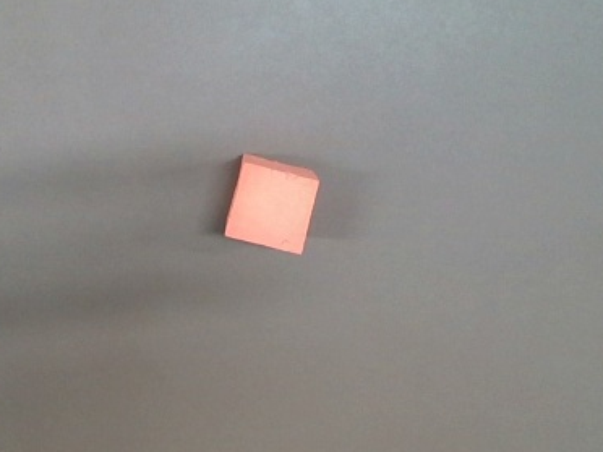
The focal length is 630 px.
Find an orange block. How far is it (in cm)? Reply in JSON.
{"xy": [271, 206], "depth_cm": 47.9}
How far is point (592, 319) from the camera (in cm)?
55.8
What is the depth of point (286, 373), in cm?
58.9
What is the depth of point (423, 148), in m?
0.52
